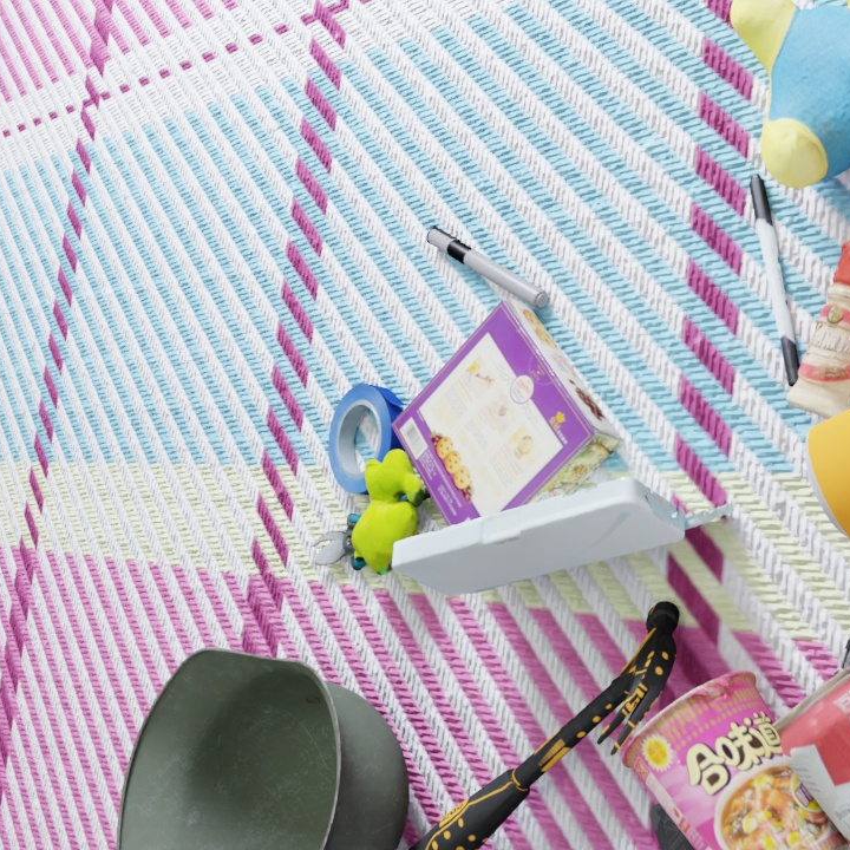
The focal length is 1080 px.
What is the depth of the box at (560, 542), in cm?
71.5
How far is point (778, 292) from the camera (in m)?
0.711
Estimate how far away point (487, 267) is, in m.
0.869
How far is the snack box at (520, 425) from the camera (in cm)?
82.4
